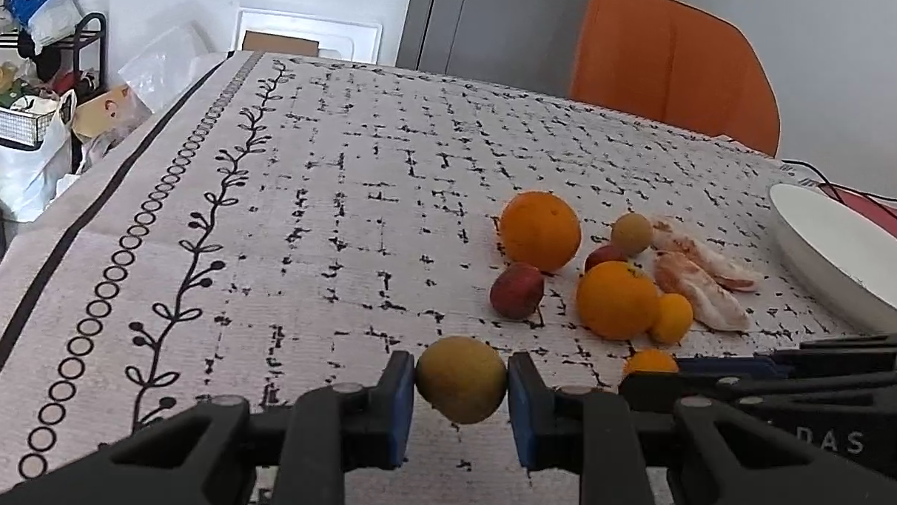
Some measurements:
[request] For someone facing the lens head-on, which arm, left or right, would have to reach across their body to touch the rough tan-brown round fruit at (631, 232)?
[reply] right
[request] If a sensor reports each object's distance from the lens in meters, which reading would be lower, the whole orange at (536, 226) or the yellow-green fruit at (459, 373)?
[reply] the yellow-green fruit
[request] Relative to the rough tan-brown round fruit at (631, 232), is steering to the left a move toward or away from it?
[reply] away from
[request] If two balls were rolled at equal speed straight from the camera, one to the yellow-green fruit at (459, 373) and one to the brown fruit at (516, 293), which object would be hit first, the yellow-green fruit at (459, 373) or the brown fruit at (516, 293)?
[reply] the yellow-green fruit
